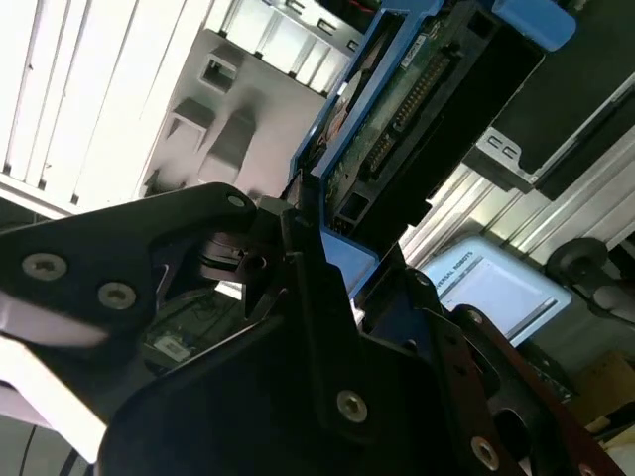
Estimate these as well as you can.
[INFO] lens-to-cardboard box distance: 1874 mm.
